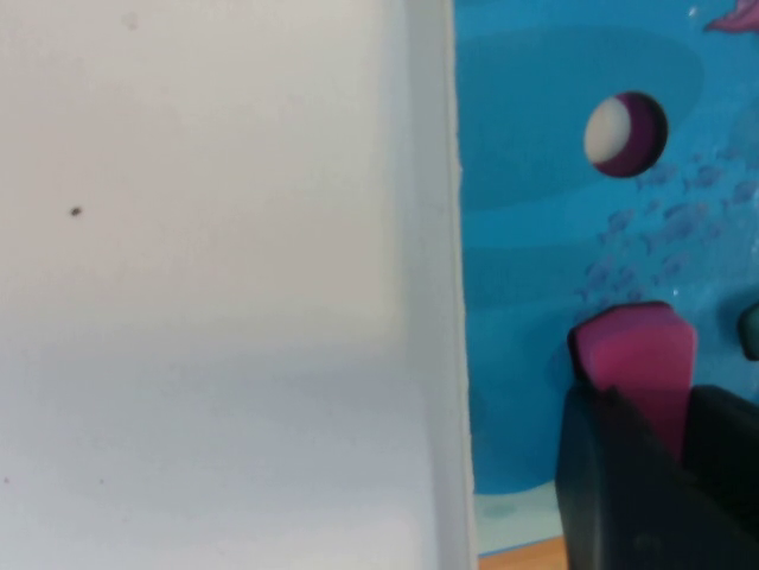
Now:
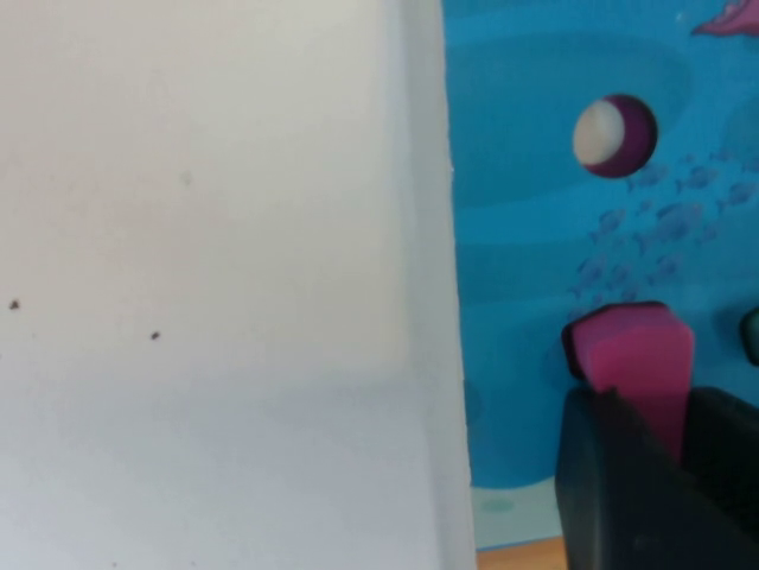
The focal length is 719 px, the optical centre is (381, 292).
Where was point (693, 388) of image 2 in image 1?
moved
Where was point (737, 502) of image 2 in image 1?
on the gripper
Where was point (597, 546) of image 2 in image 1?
on the gripper
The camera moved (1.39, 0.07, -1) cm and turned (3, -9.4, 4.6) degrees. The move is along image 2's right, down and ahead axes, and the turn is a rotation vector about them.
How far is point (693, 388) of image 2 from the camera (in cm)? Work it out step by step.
Same point in image 1: it moved, so can't triangulate
Depth by eye ~ 11.6 cm
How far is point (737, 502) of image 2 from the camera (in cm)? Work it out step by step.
Same point in image 1: it moves with the camera, so can't triangulate
Depth by eye ~ 10.1 cm
